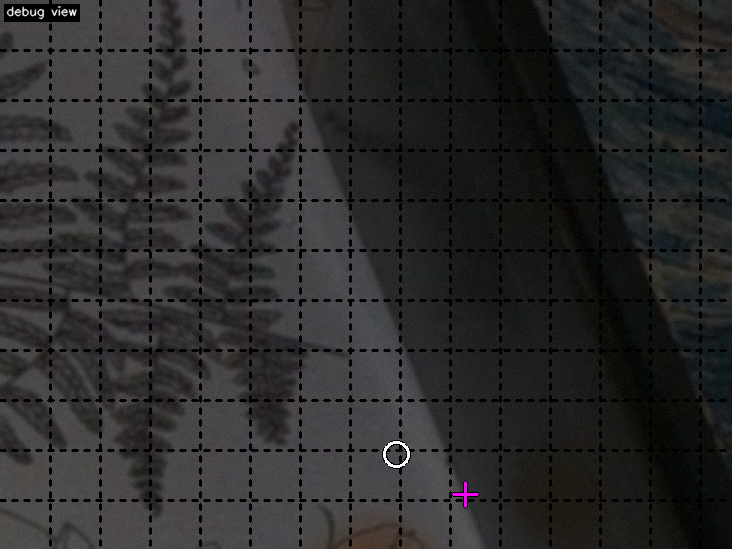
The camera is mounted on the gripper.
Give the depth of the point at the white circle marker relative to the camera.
roughly 16 centimeters
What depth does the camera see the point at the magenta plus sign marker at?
roughly 16 centimeters
